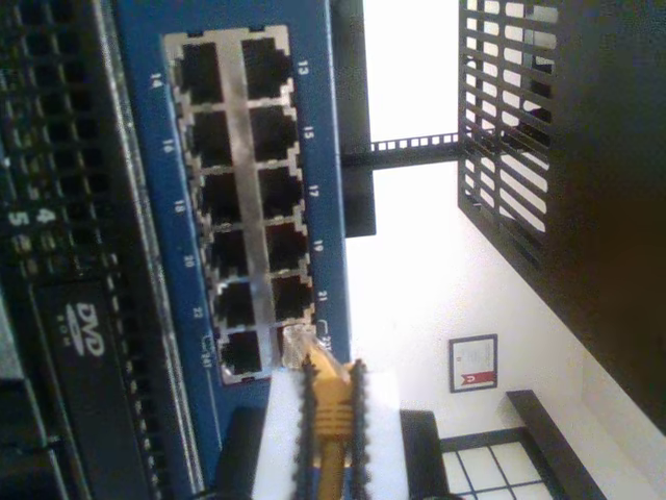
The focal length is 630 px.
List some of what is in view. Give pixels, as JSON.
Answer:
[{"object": "cable", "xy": [330, 411]}]

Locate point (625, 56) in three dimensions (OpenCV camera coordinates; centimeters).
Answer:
(13.4, -9.0, 29.9)

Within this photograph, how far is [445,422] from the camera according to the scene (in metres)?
3.698

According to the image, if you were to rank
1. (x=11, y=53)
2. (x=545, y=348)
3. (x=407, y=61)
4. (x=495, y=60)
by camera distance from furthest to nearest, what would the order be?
(x=545, y=348) → (x=407, y=61) → (x=495, y=60) → (x=11, y=53)

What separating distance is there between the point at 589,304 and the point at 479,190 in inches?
8.07

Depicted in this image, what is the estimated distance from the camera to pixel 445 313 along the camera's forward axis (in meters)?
3.305

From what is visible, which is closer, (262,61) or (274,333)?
(262,61)

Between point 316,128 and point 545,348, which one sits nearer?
point 316,128

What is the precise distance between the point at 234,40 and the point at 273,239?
0.154ft

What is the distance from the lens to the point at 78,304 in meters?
0.141

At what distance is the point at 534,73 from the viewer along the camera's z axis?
398 mm

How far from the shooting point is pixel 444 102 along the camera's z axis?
2.759 m

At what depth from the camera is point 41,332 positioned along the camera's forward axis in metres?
0.143

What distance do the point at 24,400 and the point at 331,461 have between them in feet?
0.248

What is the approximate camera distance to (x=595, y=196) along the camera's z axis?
0.339 metres

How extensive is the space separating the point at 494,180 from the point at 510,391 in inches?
134.11

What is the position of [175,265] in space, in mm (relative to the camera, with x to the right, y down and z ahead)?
(-40, 4, 152)

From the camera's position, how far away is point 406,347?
3.427m
